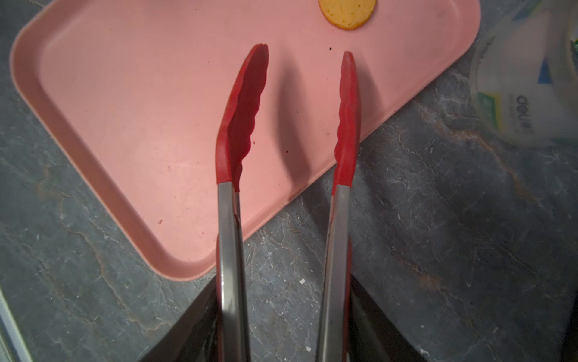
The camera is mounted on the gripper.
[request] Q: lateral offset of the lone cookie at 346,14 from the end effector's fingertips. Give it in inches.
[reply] I'd say 1.8 inches to the right.
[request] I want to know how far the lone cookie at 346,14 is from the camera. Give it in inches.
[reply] It's roughly 5.9 inches from the lens.
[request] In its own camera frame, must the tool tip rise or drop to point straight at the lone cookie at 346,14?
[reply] Up, as the camera sees it.
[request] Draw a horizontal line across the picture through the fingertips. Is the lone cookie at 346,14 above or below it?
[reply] In the picture, the lone cookie at 346,14 is above the fingertips.
